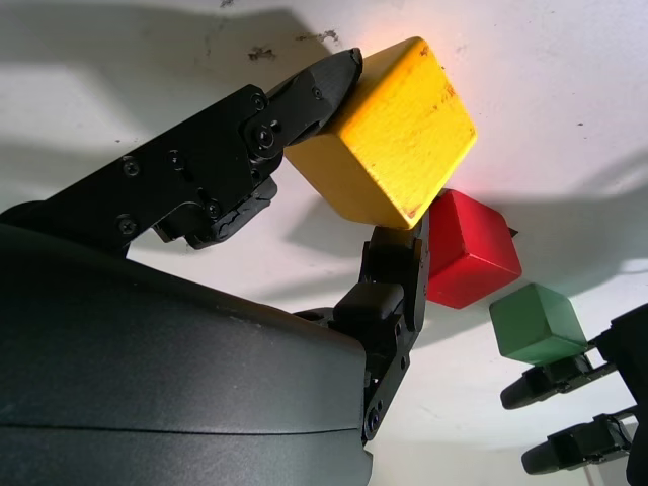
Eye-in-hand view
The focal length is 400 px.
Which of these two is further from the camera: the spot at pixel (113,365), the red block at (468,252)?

the red block at (468,252)

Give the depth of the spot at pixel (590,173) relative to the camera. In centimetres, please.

~22.1 cm

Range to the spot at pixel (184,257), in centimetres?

~28.1 cm

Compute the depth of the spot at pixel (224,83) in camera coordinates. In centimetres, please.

~17.7 cm

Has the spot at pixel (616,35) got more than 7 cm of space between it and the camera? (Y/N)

Y

